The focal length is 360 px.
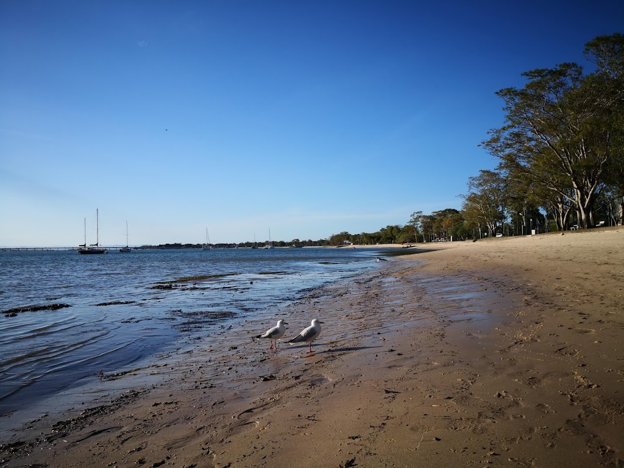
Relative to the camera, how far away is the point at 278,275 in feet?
90.8

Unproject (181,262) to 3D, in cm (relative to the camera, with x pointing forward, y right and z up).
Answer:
(6025, -2196, -476)

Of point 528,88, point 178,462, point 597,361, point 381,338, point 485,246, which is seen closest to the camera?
point 178,462

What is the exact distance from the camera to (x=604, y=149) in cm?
3216

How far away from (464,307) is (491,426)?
20.1ft

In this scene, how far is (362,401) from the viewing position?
4.01 meters

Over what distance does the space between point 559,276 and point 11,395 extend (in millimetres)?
14054

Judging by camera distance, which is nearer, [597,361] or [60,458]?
[60,458]

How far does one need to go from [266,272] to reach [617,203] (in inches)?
2922

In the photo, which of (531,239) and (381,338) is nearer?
(381,338)

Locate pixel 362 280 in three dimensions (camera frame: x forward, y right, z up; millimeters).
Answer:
(20859, 2924, -2676)

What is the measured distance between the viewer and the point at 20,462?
3.43 meters

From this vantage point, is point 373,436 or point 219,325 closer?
point 373,436

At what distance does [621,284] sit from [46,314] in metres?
17.1

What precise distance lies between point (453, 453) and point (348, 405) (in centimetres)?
134

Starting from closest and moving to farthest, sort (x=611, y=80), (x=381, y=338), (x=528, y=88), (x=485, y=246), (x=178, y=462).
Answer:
(x=178, y=462)
(x=381, y=338)
(x=611, y=80)
(x=528, y=88)
(x=485, y=246)

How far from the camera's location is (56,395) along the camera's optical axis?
5.27 meters

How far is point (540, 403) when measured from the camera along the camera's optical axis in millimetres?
3469

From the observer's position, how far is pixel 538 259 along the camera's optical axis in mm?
17750

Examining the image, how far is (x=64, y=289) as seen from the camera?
67.2 feet

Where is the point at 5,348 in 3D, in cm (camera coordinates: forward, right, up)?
(798, -683, -254)

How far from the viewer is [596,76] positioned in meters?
25.8

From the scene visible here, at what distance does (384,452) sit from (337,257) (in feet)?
208
